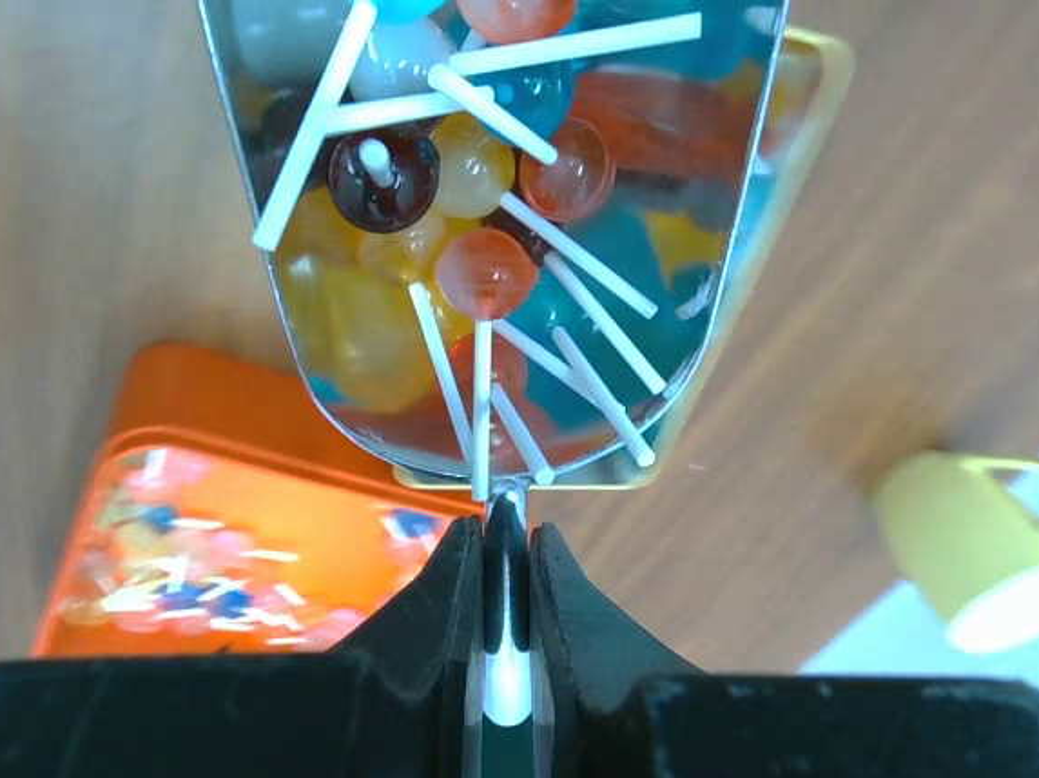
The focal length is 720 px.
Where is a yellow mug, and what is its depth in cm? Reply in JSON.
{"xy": [998, 570], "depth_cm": 38.0}
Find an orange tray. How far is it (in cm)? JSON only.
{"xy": [240, 530], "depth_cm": 35.3}
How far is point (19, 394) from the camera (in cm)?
28.2
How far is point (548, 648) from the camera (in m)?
0.08
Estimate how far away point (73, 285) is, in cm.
25.8
